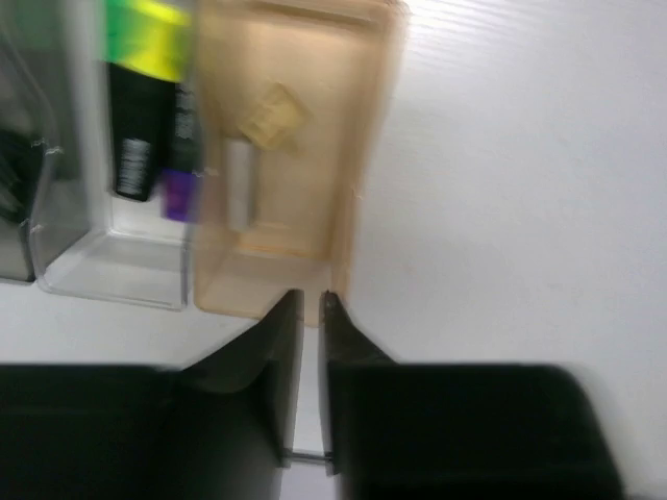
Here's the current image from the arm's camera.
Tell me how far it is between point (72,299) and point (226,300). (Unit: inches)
6.1 inches.

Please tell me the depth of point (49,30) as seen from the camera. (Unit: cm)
21.9 centimetres.

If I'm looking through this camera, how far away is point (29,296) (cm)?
30.2 centimetres.

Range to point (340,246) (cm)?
27.1 centimetres.

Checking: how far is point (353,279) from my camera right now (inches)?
11.3 inches.

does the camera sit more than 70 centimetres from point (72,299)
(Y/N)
N.

